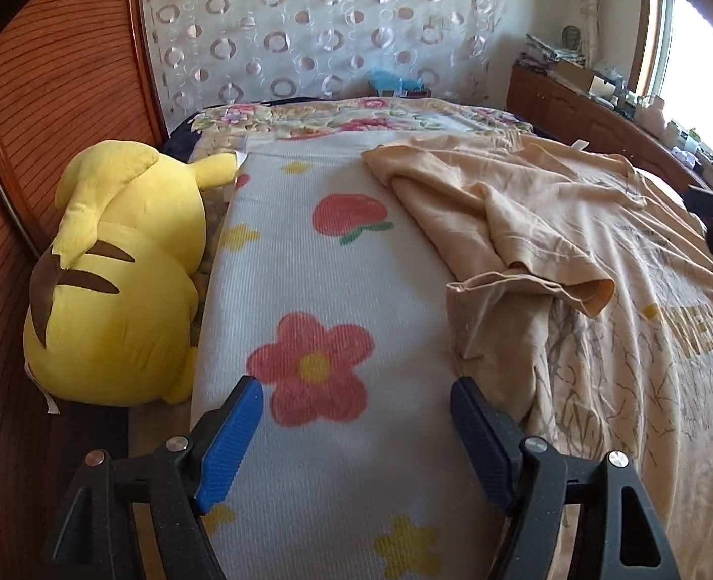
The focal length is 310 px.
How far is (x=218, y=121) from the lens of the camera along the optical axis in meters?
0.93

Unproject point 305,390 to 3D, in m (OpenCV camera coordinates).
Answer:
(-0.021, 0.041, 0.123)

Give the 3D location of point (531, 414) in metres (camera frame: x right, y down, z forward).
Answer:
(0.071, 0.049, 0.104)

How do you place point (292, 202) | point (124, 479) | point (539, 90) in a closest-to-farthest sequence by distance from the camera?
point (124, 479)
point (292, 202)
point (539, 90)

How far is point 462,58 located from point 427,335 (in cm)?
217.6

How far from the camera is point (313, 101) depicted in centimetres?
113.6

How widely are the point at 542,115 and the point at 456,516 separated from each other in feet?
7.21

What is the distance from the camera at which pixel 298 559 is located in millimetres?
78

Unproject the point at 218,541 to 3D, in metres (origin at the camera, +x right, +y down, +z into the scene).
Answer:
(-0.051, 0.092, 0.078)

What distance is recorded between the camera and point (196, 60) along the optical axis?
1314 millimetres

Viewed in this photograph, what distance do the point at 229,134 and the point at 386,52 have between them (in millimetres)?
1311

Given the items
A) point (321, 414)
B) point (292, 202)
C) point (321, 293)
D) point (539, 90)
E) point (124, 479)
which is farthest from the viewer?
point (539, 90)

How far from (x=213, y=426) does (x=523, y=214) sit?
0.645 ft

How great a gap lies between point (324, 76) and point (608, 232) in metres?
1.94

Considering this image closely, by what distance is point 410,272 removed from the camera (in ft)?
0.55

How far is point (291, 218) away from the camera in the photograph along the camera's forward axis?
7.73 inches

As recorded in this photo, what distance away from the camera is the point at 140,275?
0.31m

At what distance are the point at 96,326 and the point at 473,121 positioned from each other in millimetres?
1342

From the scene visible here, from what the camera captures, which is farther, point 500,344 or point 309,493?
point 500,344

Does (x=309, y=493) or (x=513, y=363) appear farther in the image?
(x=513, y=363)

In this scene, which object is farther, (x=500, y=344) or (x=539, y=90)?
(x=539, y=90)

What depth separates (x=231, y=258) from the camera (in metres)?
0.17

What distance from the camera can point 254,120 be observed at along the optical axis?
3.239 feet
